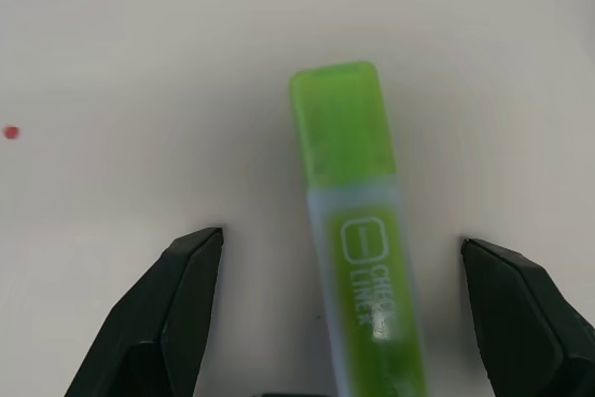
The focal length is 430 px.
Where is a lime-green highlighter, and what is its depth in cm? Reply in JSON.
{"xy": [349, 161], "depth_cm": 11.4}
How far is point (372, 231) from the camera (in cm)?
11.1
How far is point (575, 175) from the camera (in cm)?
12.4
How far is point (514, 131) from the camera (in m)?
0.126
